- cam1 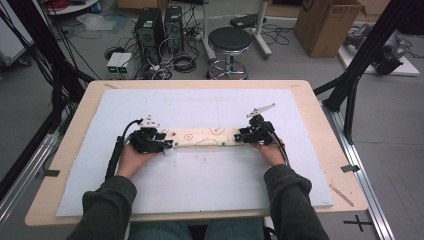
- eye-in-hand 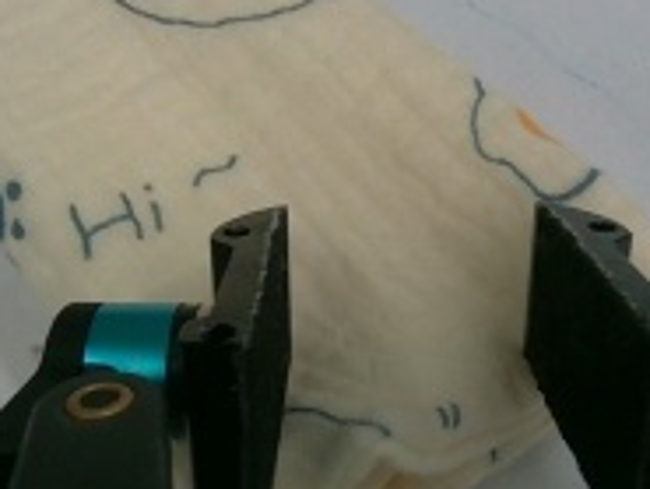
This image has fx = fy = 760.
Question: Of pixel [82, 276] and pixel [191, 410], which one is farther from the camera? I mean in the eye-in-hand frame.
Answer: pixel [82, 276]

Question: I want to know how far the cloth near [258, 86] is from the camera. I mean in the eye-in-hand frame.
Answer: 10.6cm

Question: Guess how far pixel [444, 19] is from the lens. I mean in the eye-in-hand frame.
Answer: 14.5cm

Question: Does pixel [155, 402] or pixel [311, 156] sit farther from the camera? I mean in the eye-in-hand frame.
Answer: pixel [311, 156]

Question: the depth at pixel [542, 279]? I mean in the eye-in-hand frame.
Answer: 8.7cm

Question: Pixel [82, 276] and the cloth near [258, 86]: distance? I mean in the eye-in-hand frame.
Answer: 3.5cm

